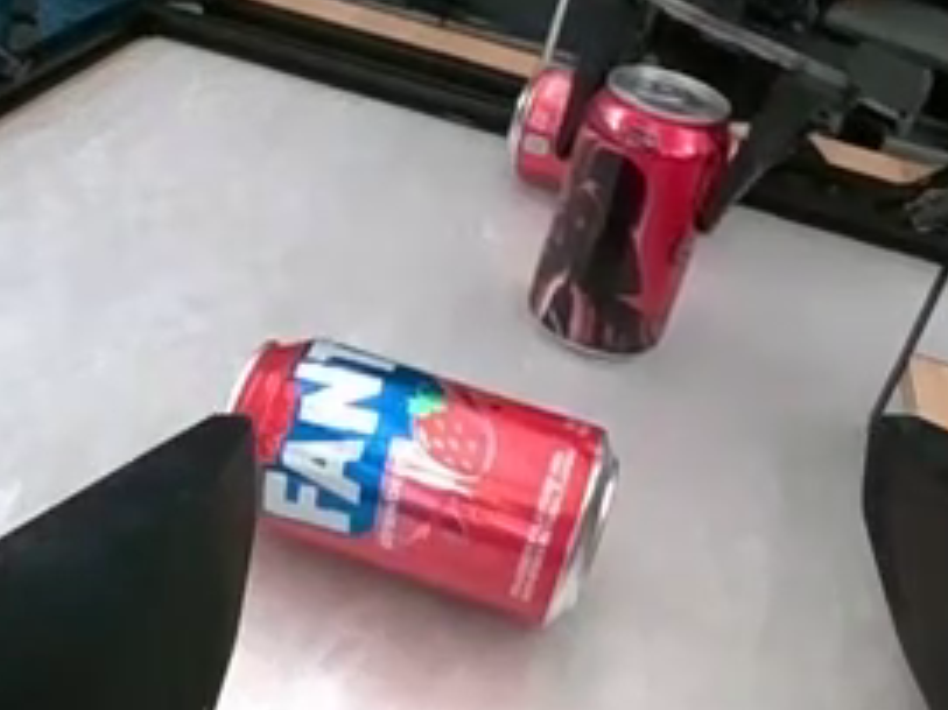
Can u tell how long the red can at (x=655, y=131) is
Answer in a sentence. The length of the red can at (x=655, y=131) is about 0.128m.
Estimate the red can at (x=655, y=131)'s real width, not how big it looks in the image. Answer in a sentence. The real-world width of the red can at (x=655, y=131) is close to 0.057m.
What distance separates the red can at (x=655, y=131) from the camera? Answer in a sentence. The distance from the camera to the red can at (x=655, y=131) is 0.463m.
